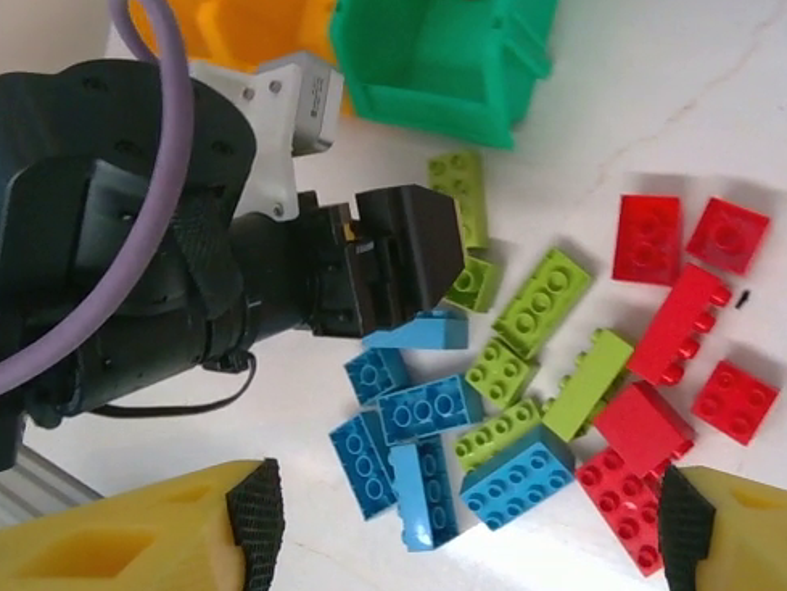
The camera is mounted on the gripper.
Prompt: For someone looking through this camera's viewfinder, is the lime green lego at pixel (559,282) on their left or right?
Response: right

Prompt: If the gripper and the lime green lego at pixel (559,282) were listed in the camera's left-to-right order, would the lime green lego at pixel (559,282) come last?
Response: yes

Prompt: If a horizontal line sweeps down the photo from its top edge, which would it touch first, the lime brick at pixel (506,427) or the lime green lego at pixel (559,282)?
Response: the lime green lego

